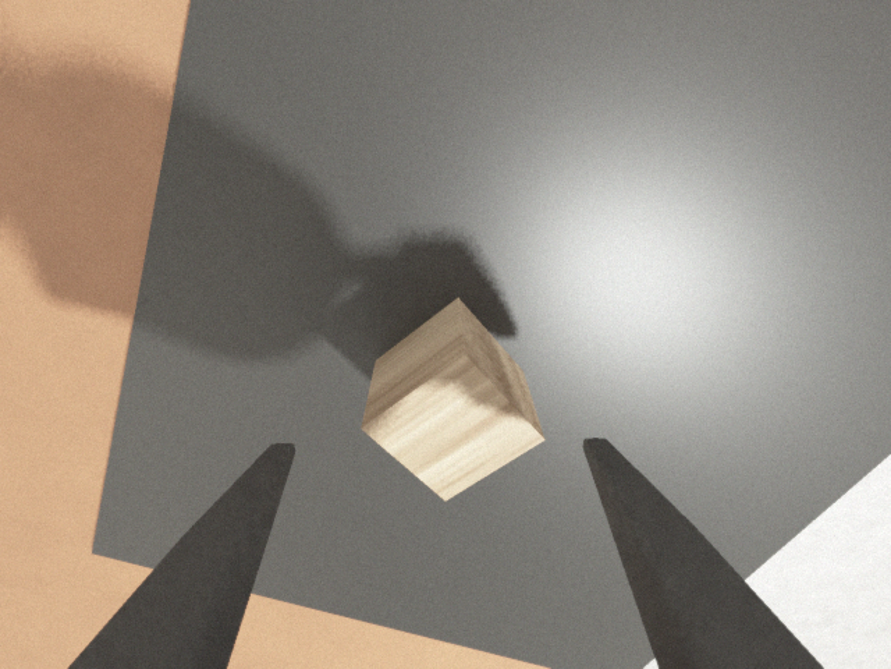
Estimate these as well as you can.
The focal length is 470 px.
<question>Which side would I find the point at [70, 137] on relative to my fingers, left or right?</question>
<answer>Left</answer>
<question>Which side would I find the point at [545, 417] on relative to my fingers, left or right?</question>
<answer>Right</answer>
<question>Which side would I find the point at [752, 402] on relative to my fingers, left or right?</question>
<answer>Right</answer>
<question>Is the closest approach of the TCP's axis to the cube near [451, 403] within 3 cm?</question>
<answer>Yes</answer>
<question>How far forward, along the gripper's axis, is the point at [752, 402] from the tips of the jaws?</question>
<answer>46 mm</answer>
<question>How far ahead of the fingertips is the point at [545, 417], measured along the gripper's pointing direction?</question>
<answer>45 mm</answer>
